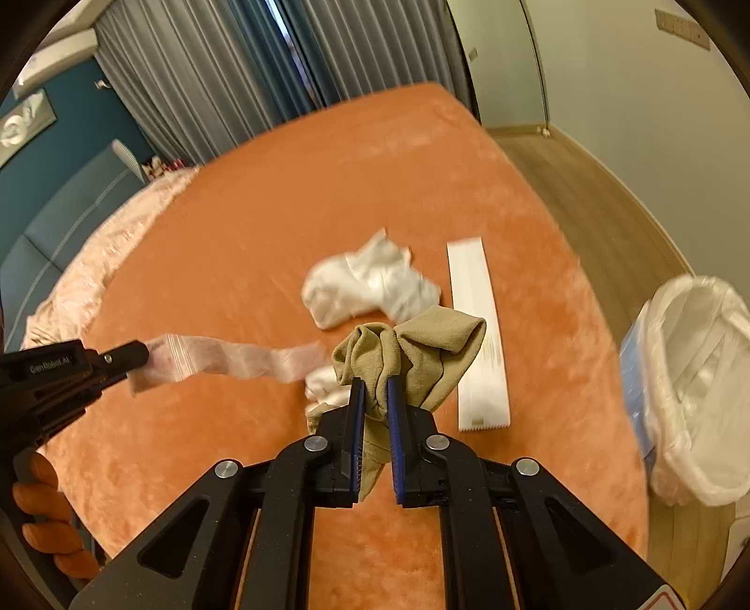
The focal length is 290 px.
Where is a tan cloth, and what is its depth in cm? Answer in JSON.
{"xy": [433, 348], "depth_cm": 13.9}
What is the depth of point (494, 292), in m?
0.287
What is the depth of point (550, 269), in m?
0.284
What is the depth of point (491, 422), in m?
0.215
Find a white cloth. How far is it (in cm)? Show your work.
Pixel: (350, 285)
Edges: (313, 318), (409, 266)
Span in the image = √((409 - 313)² + (318 - 266)²) = 109 px
True span ≈ 12.0 cm
Depth = focal length · true span / span in the image = 290 · 12.0 / 109 = 31.9 cm
